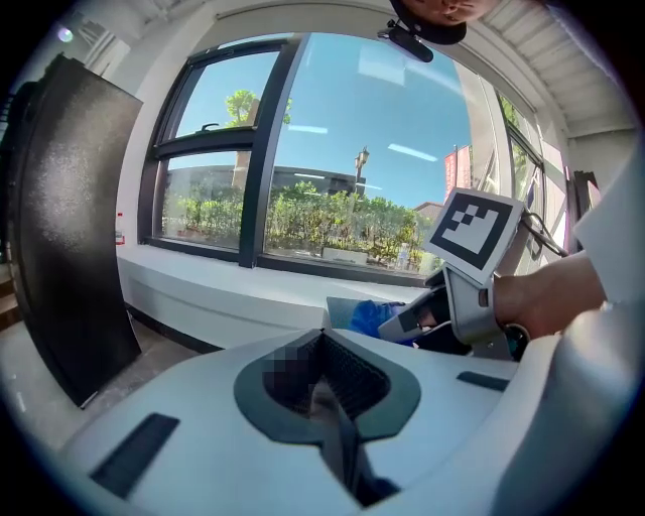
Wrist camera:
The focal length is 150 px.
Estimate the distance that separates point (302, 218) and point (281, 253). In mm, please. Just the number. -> 226
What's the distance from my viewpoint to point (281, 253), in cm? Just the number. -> 82.8
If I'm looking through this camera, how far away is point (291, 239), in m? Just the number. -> 0.815
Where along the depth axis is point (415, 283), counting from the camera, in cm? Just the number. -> 77.1
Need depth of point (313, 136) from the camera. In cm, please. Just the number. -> 70.2
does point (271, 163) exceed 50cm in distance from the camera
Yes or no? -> Yes
